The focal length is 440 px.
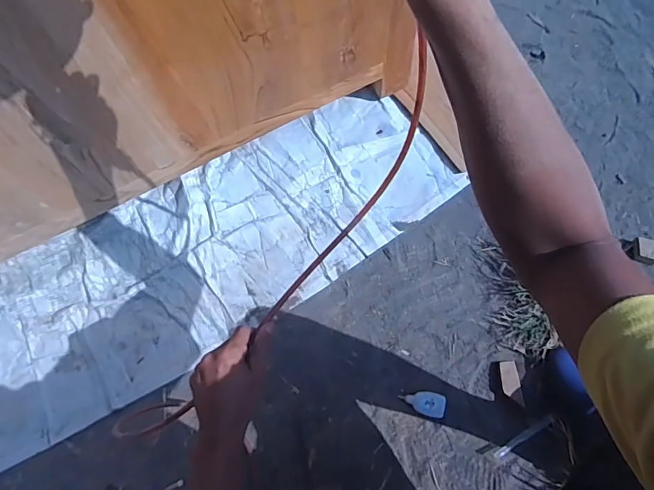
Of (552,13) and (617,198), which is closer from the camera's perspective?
(617,198)

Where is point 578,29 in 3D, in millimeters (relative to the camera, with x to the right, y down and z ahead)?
(678, -581, 1124)

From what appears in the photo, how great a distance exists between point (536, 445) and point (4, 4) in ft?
3.427

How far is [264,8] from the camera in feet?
2.360

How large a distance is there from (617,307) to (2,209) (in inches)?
36.74

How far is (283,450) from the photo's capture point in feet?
2.732

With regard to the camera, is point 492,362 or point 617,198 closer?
point 492,362

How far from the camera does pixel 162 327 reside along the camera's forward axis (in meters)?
0.951

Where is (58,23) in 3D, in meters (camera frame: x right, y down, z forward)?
(-0.341, -0.285, 0.603)

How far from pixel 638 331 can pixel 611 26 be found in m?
1.220

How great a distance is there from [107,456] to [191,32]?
2.527ft

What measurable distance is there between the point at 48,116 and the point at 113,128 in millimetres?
94

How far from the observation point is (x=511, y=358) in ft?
2.793

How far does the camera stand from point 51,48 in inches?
24.64

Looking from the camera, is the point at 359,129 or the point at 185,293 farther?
the point at 359,129

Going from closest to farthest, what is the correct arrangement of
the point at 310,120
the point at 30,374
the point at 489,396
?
the point at 489,396
the point at 30,374
the point at 310,120

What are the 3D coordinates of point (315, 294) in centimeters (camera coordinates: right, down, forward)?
(-2.2, 10.6, 94.4)

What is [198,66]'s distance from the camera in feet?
2.488

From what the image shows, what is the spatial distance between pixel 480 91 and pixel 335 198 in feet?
2.357

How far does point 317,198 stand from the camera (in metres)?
1.023

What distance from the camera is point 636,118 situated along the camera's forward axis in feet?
3.365

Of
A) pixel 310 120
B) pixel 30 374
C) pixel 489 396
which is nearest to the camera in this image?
pixel 489 396

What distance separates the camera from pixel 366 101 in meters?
1.097
